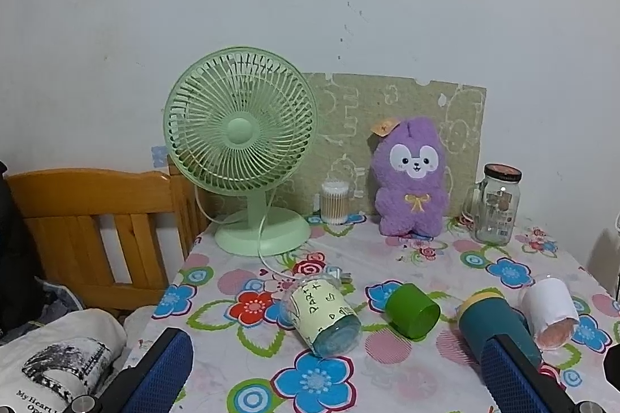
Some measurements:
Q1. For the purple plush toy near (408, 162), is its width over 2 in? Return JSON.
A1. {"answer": true}

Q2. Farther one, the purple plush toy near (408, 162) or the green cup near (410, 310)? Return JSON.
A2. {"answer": "purple plush toy"}

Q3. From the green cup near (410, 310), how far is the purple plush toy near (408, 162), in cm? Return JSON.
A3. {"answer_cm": 31.3}

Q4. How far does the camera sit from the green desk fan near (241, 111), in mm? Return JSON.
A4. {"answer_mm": 425}

